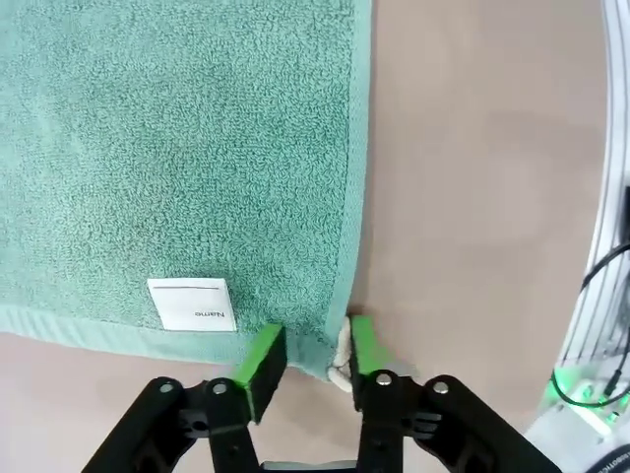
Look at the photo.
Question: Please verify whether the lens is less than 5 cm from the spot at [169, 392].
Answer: no

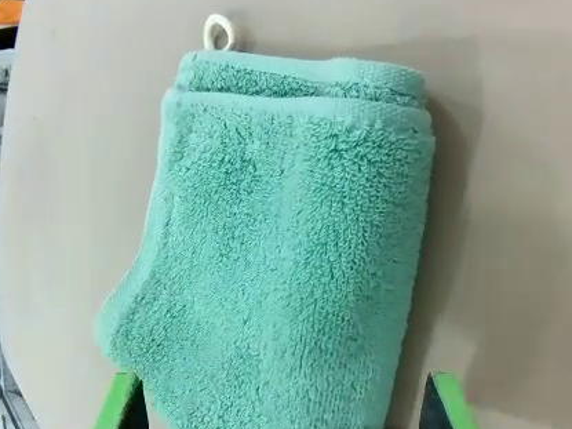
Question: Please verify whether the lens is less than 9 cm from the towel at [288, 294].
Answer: no

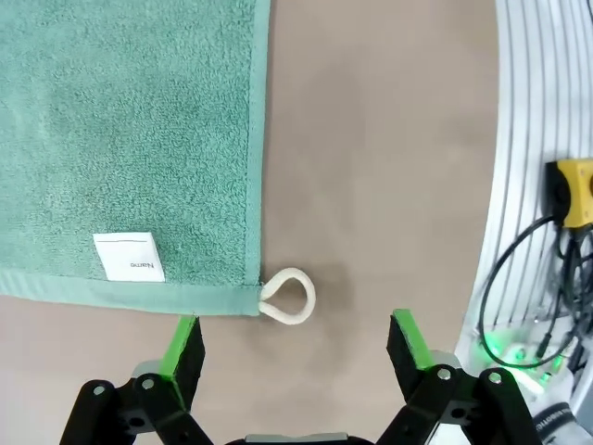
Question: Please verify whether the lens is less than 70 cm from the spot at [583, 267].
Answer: yes

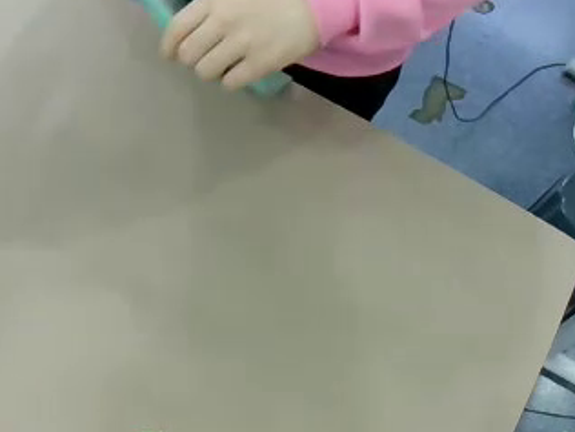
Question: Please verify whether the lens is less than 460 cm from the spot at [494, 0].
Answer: yes

